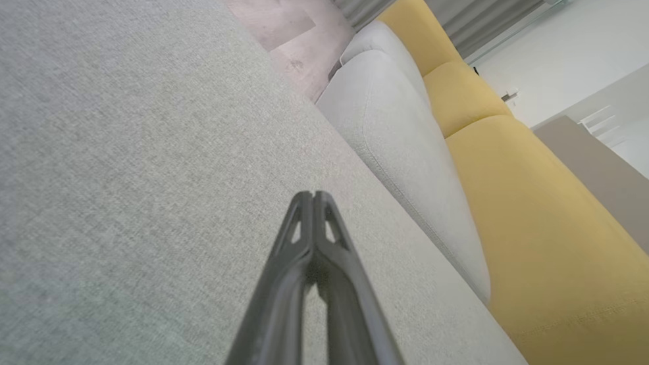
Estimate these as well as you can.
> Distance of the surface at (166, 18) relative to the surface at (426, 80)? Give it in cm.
254 centimetres
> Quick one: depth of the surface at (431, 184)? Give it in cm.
73 centimetres
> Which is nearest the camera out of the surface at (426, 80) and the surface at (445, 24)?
The surface at (426, 80)
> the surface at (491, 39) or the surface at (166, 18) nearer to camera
The surface at (166, 18)
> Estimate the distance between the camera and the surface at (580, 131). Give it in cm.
155 centimetres
